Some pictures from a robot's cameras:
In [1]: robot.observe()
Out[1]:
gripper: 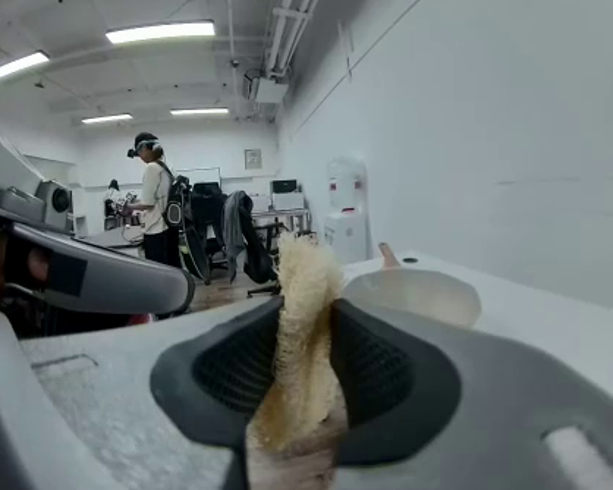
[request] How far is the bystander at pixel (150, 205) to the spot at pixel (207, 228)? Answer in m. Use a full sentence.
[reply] Taking depth into account, the bystander at pixel (150, 205) and the spot at pixel (207, 228) are 0.8 m apart.
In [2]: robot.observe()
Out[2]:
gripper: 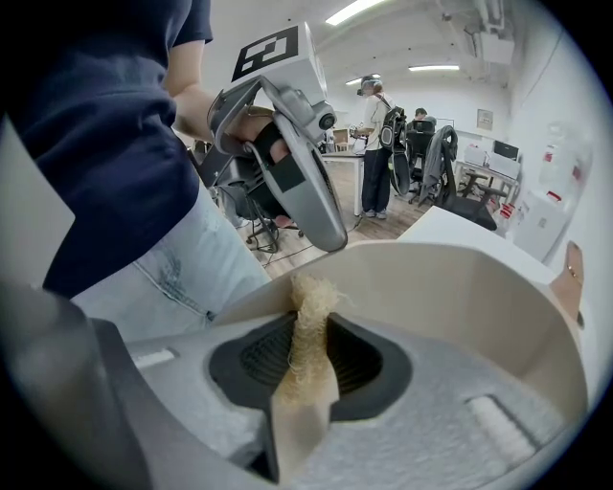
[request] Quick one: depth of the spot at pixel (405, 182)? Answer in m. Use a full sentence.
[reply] From where the picture was taken, the spot at pixel (405, 182) is about 1.4 m away.
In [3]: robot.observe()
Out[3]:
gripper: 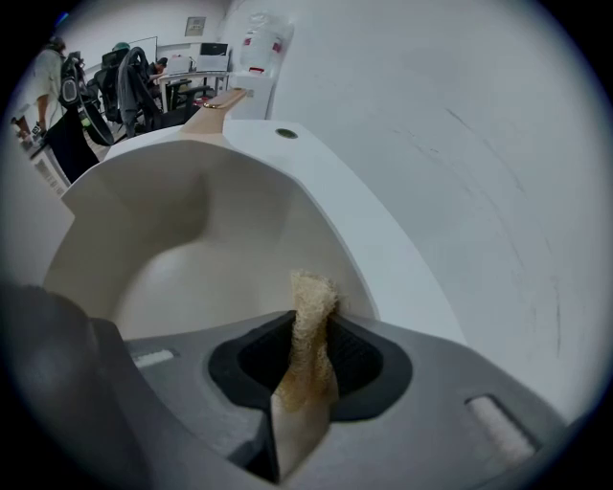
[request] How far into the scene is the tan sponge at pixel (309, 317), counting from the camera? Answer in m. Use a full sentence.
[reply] The distance between the lens and the tan sponge at pixel (309, 317) is 0.1 m.
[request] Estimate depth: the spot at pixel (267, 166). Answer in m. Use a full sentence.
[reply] Looking through the camera, the spot at pixel (267, 166) is about 0.1 m away.
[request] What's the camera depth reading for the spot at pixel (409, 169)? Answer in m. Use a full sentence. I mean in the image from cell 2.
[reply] Relative to the camera, the spot at pixel (409, 169) sits at a depth of 1.3 m.
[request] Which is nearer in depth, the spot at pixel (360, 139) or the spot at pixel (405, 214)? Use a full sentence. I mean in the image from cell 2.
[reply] Between the spot at pixel (405, 214) and the spot at pixel (360, 139), the nearer to the camera turns out to be the spot at pixel (360, 139).
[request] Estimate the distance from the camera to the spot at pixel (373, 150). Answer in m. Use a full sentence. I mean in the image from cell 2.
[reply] From where the picture was taken, the spot at pixel (373, 150) is about 1.3 m away.
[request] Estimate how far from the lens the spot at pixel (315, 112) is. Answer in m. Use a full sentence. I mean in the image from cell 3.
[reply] The distance between the lens and the spot at pixel (315, 112) is 0.6 m.
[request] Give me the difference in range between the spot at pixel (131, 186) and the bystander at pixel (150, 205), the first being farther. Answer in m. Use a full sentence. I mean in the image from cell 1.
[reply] The spot at pixel (131, 186) sits deeper in the scene than the bystander at pixel (150, 205), by 2.9 m.
